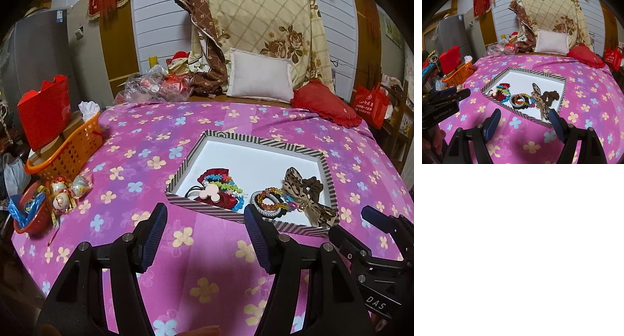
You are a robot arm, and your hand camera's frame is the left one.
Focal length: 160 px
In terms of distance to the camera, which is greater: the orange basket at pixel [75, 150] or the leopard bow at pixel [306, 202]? The orange basket
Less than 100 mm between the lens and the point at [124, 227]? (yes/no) No
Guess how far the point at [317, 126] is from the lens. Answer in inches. 20.2 in
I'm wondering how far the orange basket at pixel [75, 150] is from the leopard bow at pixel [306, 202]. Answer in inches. 24.1 in
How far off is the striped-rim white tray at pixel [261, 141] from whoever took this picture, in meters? 0.387 m
